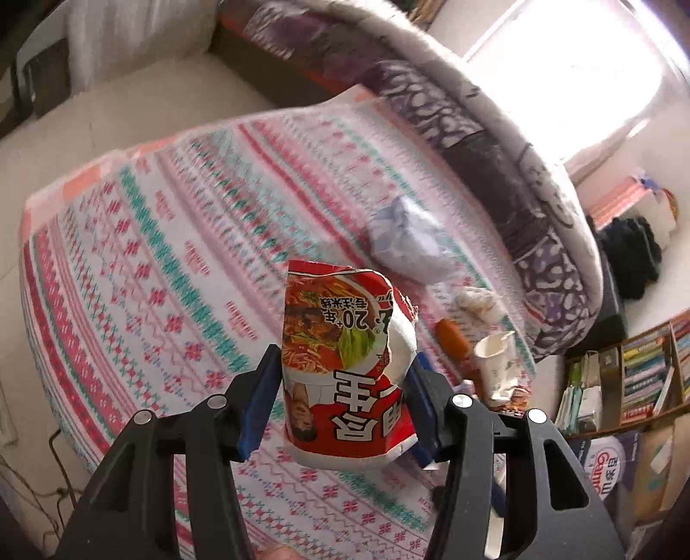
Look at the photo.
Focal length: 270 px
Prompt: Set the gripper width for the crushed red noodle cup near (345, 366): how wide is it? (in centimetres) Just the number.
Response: 5

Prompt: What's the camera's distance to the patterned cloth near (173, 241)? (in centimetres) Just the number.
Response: 21

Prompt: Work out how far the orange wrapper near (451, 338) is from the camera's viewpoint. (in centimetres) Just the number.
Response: 29

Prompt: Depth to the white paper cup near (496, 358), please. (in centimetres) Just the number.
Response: 26

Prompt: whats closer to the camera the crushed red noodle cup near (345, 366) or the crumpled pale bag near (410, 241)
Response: crushed red noodle cup

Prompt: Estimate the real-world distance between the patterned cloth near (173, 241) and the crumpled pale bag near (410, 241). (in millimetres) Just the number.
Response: 232

